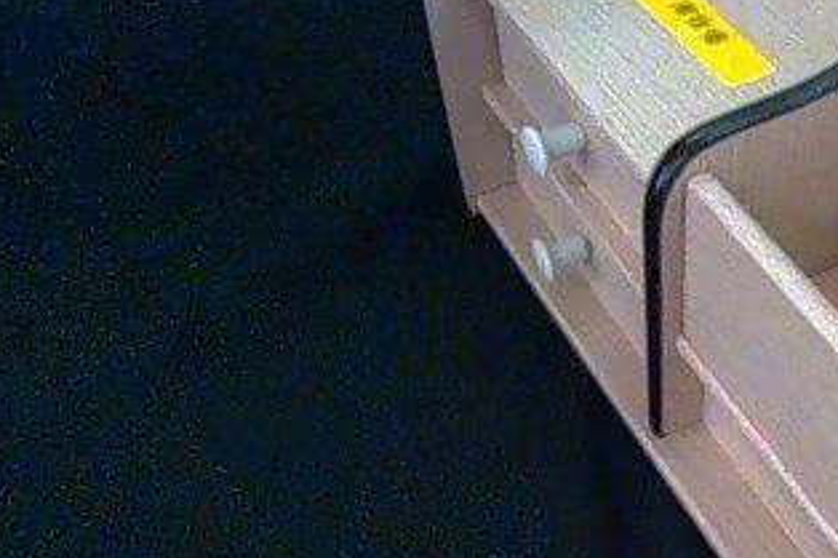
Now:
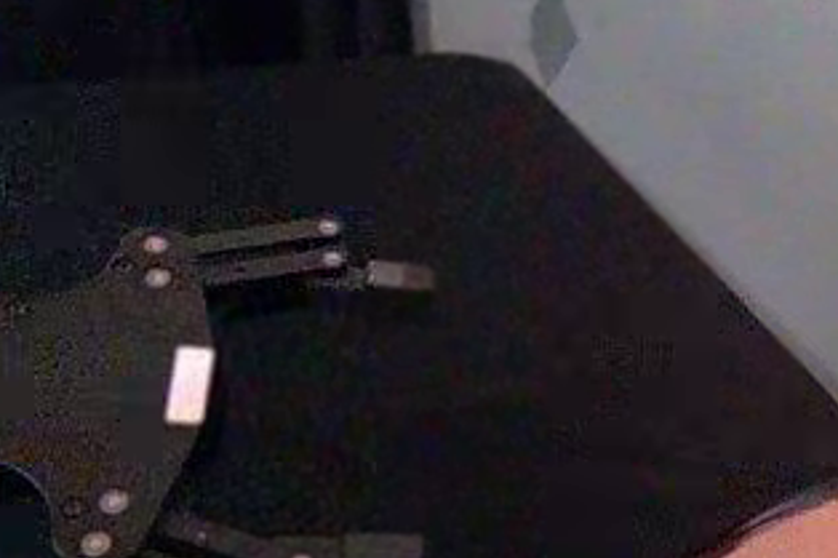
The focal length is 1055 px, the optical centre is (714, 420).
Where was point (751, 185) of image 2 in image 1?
out of view
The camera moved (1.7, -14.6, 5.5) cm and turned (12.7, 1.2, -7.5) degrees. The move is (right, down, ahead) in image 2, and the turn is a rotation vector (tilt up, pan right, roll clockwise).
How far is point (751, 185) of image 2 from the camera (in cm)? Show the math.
Same point in image 1: out of view, so can't triangulate
Depth ≈ 52.8 cm
